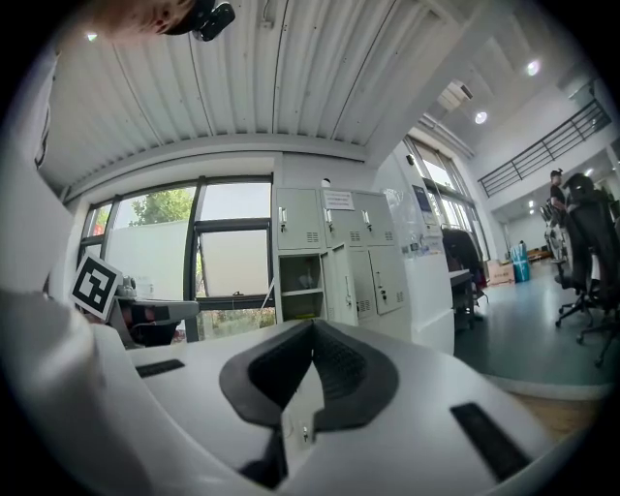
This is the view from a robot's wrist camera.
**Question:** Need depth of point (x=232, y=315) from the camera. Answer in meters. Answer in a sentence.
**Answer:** The distance between the lens and point (x=232, y=315) is 1.341 m.

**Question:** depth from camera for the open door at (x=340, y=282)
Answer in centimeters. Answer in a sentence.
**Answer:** The z-distance from the camera to the open door at (x=340, y=282) is 67.5 cm.

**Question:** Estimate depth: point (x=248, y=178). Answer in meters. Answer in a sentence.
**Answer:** In camera coordinates, point (x=248, y=178) has a depth of 1.671 m.

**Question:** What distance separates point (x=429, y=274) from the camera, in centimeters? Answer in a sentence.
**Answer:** From where the picture was taken, point (x=429, y=274) is about 93.8 cm away.

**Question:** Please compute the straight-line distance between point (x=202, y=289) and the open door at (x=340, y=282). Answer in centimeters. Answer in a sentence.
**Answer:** A straight line from point (x=202, y=289) to the open door at (x=340, y=282) would be 158.2 cm long.

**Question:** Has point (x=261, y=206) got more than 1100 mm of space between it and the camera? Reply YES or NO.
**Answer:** YES

